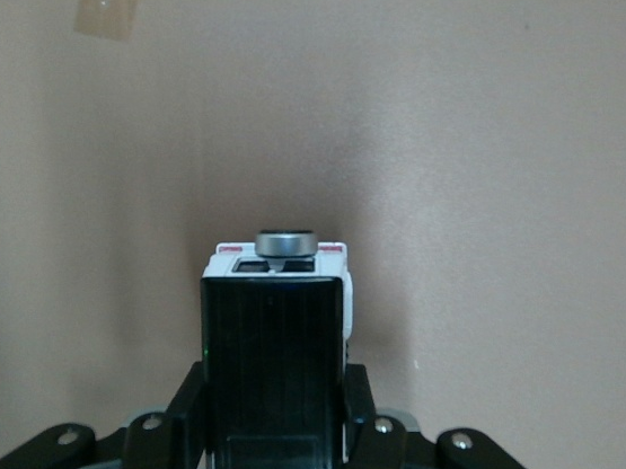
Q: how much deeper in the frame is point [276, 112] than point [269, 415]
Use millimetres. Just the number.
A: 39
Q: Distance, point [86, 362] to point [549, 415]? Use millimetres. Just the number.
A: 196
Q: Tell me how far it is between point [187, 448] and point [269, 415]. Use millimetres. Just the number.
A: 25
